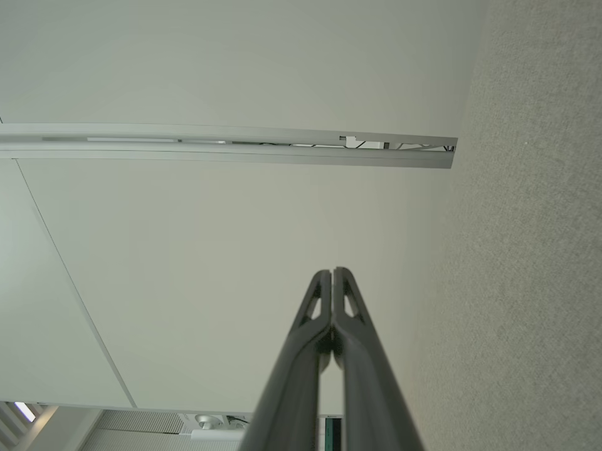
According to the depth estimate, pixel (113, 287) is 864 millimeters from the camera.
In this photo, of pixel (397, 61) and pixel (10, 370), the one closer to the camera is pixel (397, 61).
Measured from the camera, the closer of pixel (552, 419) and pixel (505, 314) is pixel (552, 419).
